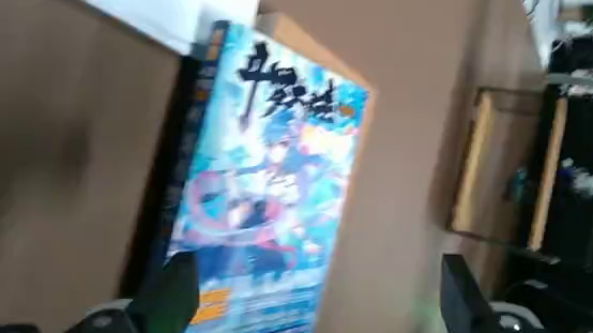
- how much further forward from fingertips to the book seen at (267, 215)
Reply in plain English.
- The remaining forward travel before the fingers are even with the book seen at (267, 215) is 10.9 cm.
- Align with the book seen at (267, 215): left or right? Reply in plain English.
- Relative to the end effector, the book seen at (267, 215) falls on the left.
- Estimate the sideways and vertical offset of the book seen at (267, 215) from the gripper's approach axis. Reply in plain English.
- To center the book seen at (267, 215) on the tool axis, the gripper moves 4.3 cm left and 2.2 cm down.
